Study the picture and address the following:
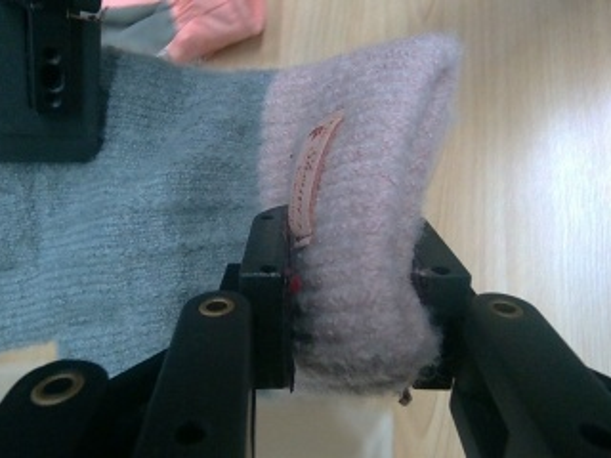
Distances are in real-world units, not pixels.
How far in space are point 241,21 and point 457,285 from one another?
0.303 metres

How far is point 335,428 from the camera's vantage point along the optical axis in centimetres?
25.5

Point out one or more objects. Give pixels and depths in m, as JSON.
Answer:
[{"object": "fuzzy pale-pink cuff", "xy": [371, 237], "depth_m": 0.089}, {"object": "grey knitted glove", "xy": [113, 229], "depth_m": 0.153}]

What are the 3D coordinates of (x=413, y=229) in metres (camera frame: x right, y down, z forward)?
(0.025, 0.000, 0.095)

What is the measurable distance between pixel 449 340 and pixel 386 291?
0.015 metres

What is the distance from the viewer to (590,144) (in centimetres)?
24.7

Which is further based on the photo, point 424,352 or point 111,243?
point 111,243

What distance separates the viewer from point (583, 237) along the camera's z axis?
0.238 m

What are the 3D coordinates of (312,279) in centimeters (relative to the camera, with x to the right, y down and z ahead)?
(0.1, 1.2, 9.5)

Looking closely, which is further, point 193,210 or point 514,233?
point 514,233

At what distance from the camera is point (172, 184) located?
155 millimetres

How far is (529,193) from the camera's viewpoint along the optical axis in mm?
252

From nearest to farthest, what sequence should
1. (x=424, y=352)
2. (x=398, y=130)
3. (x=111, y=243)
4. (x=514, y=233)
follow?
(x=424, y=352) < (x=398, y=130) < (x=111, y=243) < (x=514, y=233)

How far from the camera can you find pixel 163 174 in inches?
6.18

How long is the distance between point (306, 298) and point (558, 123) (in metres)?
0.238

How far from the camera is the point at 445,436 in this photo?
0.237m

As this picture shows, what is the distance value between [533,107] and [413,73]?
0.617ft

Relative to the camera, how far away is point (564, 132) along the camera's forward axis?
0.832ft
